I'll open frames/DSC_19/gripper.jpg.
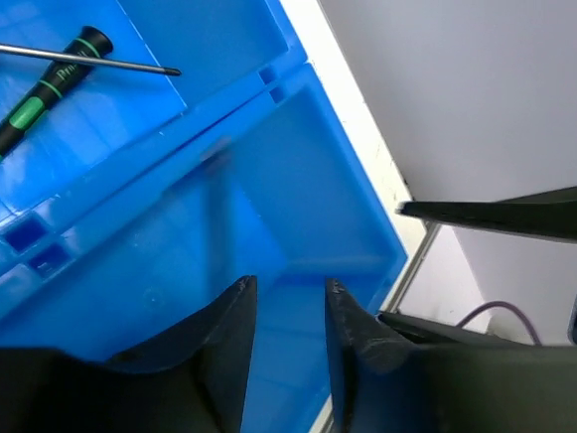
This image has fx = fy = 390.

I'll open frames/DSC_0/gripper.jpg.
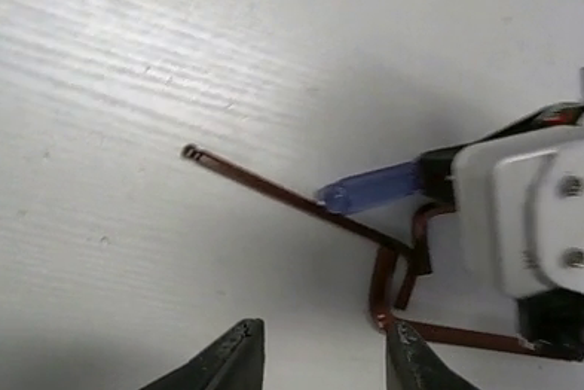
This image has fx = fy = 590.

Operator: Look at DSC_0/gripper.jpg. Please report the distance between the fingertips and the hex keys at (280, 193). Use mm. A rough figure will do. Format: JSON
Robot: {"result_mm": 154}
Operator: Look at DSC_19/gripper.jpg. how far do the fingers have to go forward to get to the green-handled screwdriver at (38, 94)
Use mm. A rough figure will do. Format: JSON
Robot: {"result_mm": 113}
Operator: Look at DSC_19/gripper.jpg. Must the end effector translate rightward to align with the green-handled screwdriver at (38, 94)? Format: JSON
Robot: {"result": false}
